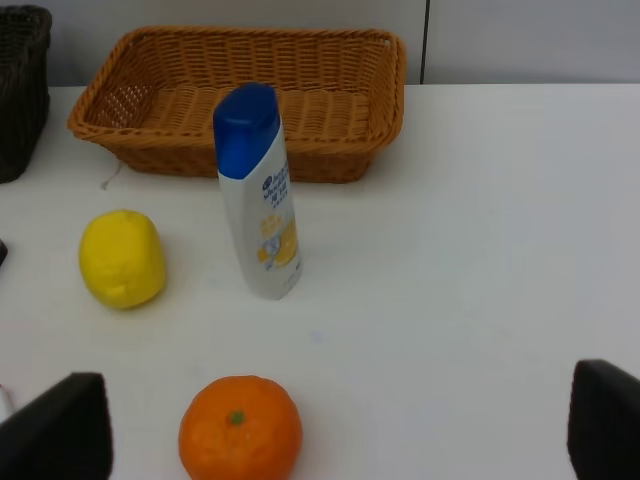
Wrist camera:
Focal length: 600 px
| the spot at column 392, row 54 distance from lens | 56 centimetres |
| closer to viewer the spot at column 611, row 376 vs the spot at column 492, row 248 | the spot at column 611, row 376 |
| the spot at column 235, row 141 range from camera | 36 centimetres |
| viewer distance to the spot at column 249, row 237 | 41 centimetres |
